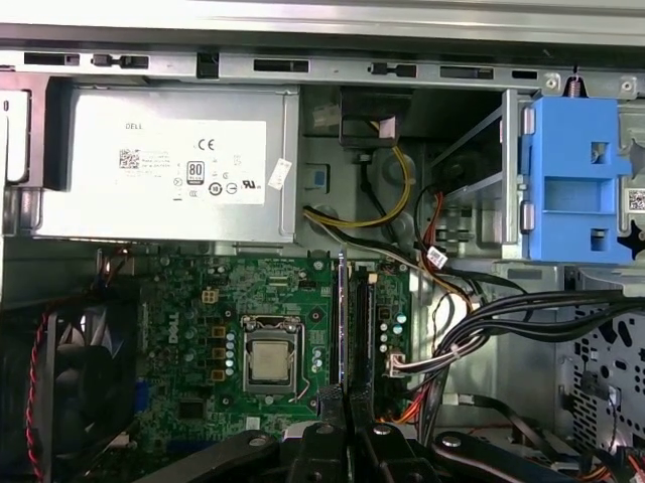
How long is the gray power box at pixel column 173, row 163, as best you can tell?
Measured end to end, the gray power box at pixel column 173, row 163 is approximately 116 mm.
Find the true width of the gray power box at pixel column 173, row 163.
For the gray power box at pixel column 173, row 163, the width is 77 mm.
How far into the scene is the gray power box at pixel column 173, row 163, counting from the camera?
The gray power box at pixel column 173, row 163 sits 203 mm from the camera.
